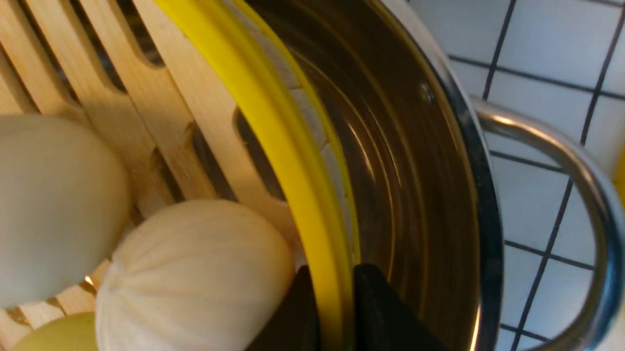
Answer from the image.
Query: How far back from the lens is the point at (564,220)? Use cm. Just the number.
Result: 20
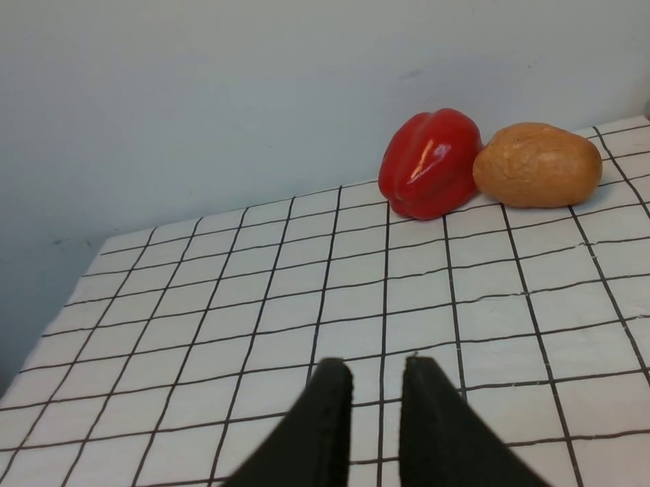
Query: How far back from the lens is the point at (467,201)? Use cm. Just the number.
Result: 49
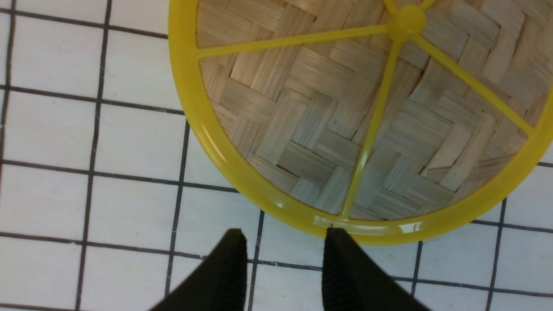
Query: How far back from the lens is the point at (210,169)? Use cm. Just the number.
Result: 21
